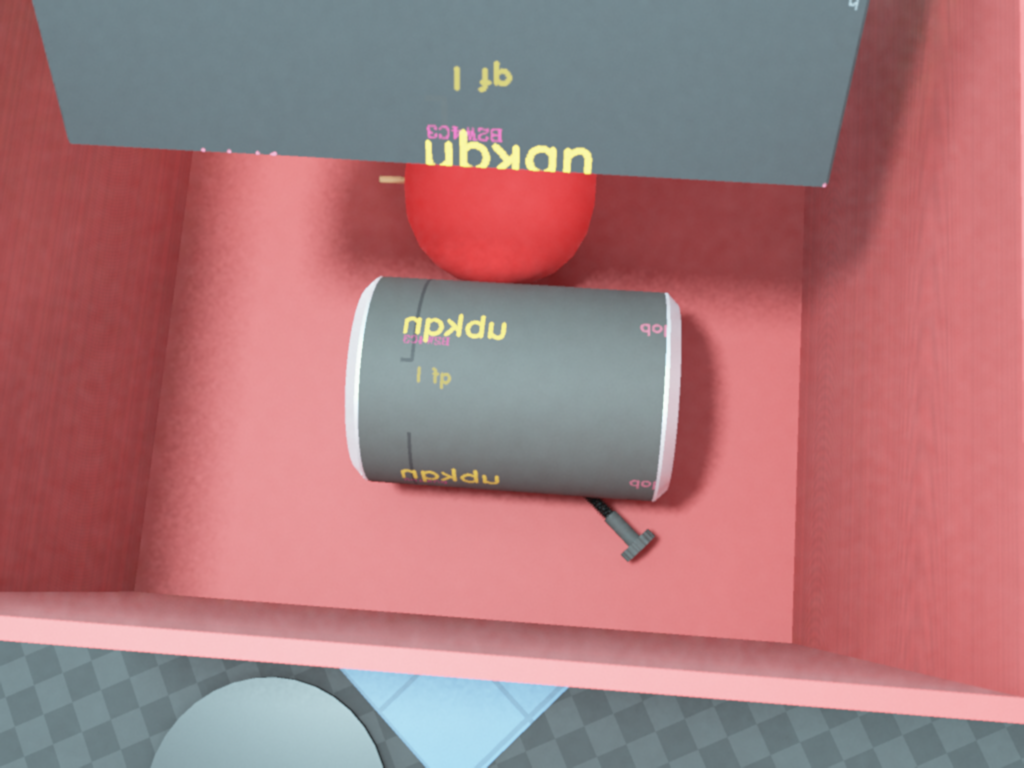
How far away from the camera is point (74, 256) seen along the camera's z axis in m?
0.362

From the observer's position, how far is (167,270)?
17.41 inches

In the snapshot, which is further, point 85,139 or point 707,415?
point 707,415

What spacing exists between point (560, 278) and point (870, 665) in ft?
0.690

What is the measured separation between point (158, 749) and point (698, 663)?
265mm

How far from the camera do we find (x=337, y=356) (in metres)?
0.442

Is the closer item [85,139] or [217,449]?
[85,139]

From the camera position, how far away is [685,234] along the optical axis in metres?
0.444

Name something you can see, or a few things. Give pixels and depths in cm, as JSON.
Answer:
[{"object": "bolt", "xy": [621, 528], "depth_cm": 41.4}]

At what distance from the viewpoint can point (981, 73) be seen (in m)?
0.244

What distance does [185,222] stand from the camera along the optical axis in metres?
0.456

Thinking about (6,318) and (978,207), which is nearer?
(978,207)

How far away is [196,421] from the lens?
44.0 cm

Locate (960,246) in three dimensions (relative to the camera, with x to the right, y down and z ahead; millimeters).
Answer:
(101, -31, 251)

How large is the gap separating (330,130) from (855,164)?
0.593 feet

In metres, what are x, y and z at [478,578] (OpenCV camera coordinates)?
(-0.013, 0.074, 0.423)

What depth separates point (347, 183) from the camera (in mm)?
455

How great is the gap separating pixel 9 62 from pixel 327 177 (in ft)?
0.513
